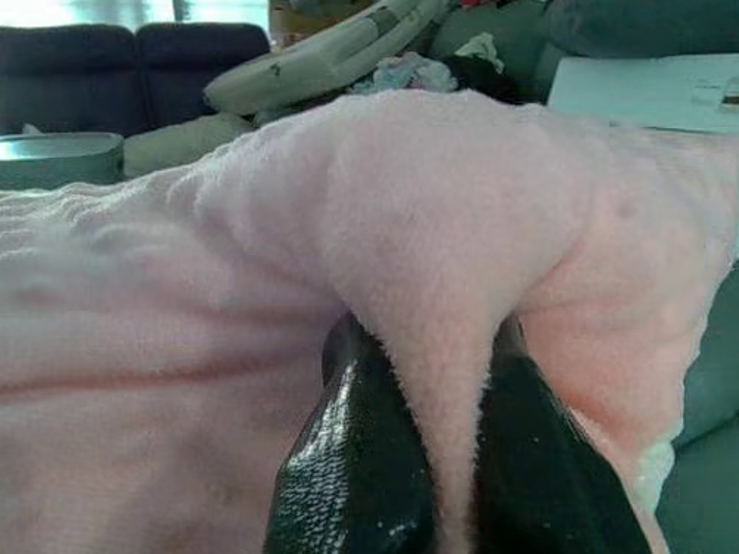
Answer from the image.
- the spot at pixel column 543, row 346 depth (from camera): 0.105 metres
- measured distance the spot at pixel column 543, row 346 to the spot at pixel column 624, row 523: 0.050 metres
- depth separation the spot at pixel column 466, row 177 to the spot at pixel column 294, row 152: 0.020 metres
- the spot at pixel column 466, row 177 to the spot at pixel column 30, row 295 dist: 0.096 metres
